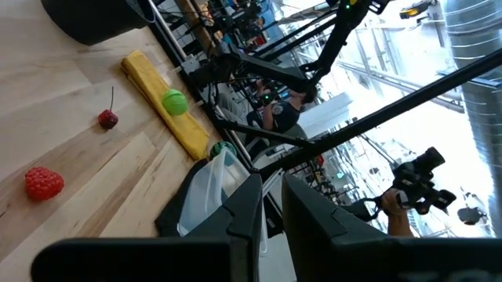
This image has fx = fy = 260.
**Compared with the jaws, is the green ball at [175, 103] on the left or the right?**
Left.

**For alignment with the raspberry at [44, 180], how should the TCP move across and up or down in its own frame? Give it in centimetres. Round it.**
To center the raspberry at [44, 180] on the tool axis, the gripper moves 18 cm to the left and 4 cm down.

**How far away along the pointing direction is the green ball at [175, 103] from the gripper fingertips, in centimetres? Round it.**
Roughly 39 cm.

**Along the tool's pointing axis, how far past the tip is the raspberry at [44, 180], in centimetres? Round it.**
8 cm along the approach axis.

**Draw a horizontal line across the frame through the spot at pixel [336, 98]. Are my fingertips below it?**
Yes.

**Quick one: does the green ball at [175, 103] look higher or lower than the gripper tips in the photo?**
The green ball at [175, 103] is higher in the photo.

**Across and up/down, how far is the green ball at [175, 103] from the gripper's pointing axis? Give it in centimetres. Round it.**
Shift 16 cm to the left and 4 cm down.

